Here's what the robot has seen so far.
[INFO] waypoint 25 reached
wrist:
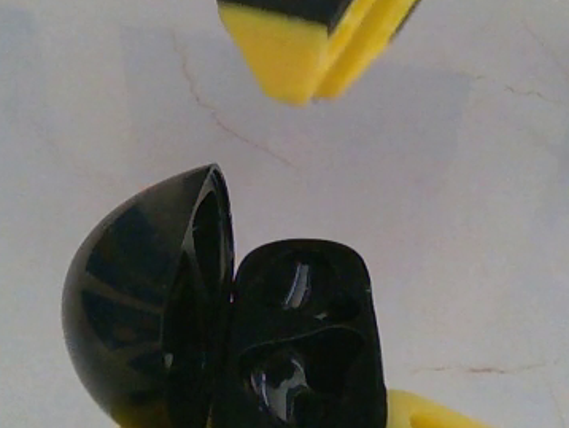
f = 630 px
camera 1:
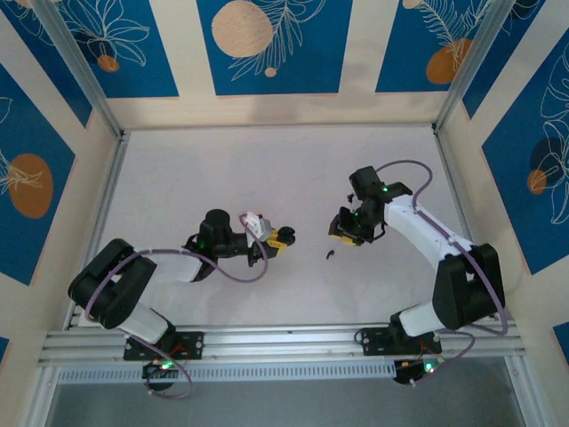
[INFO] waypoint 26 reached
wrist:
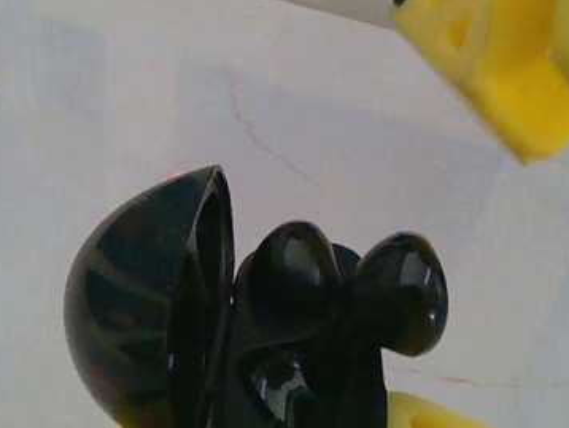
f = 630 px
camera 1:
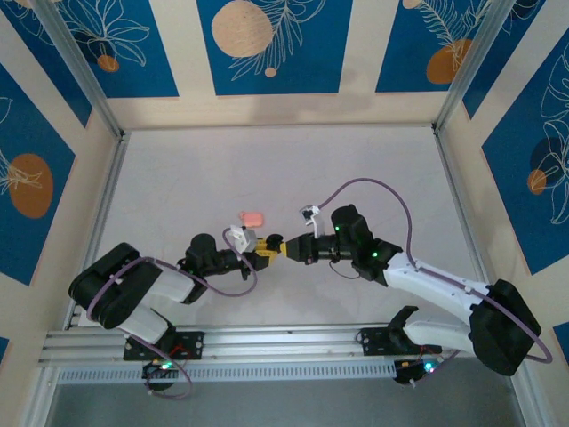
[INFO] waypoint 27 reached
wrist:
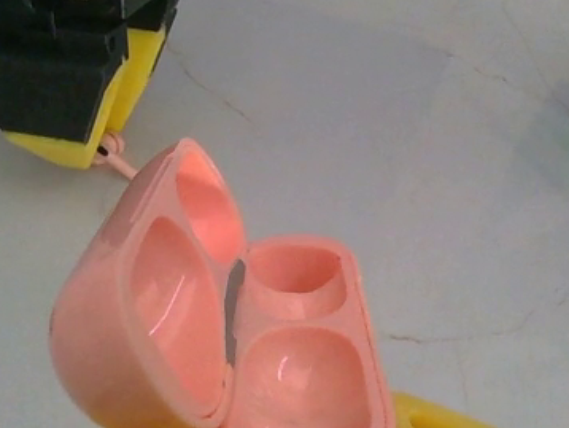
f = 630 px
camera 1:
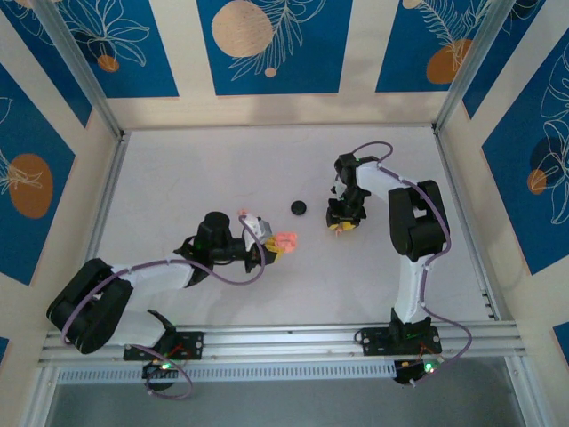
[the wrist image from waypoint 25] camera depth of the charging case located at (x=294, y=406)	8 centimeters.
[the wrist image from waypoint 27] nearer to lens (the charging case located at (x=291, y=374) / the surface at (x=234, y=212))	The charging case located at (x=291, y=374).
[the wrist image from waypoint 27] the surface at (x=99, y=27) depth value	23 centimeters.
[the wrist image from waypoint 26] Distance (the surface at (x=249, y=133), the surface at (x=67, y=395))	22 centimeters.
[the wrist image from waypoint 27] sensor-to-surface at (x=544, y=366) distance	27 centimeters.
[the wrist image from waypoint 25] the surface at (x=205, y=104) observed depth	39 centimeters.
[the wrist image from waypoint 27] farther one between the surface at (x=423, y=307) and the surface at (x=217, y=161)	The surface at (x=217, y=161).
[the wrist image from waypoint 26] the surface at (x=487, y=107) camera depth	8 centimeters.
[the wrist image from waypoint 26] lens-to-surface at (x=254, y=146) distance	39 centimeters.
